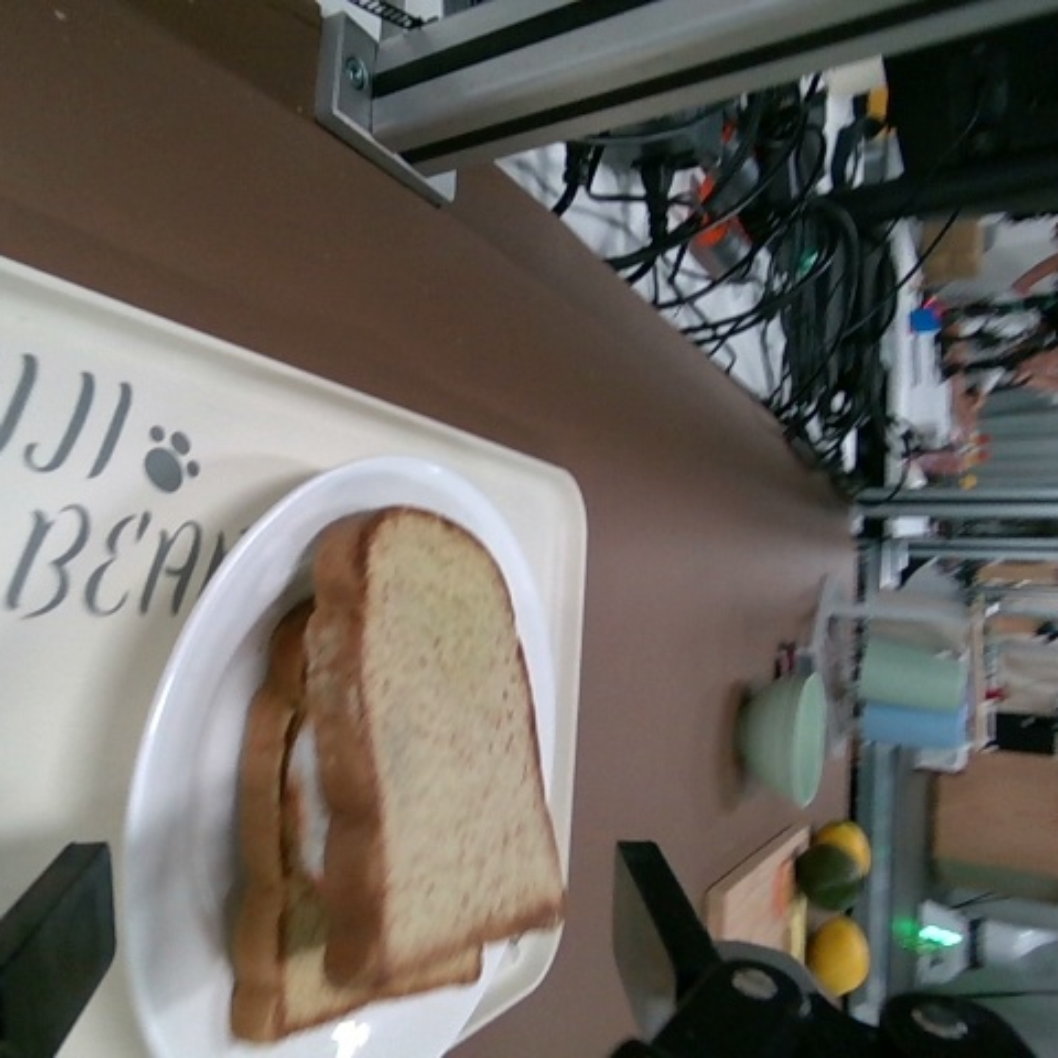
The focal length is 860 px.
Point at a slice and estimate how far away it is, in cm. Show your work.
Position in the image: (439, 854)
Edges: (414, 510), (446, 952)
Apparent span = √((446 - 414)² + (952 - 510)²) = 443 px
Actual span ≈ 13.4 cm
Distance from the camera = focal length × actual span / apparent span = 860 × 13.4 / 443 = 26.0 cm
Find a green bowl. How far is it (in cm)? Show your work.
Position in the image: (781, 728)
Edges: (781, 679), (781, 792)
Apparent span = 792 - 679 = 113 px
Actual span ≈ 10.0 cm
Distance from the camera = focal length × actual span / apparent span = 860 × 10.0 / 113 = 76.1 cm
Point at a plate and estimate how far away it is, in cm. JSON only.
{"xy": [179, 836], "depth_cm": 25.6}
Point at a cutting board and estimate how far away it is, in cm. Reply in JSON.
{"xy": [752, 904], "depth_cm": 77.7}
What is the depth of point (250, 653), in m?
0.28
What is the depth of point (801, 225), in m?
0.78
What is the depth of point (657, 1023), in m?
0.12
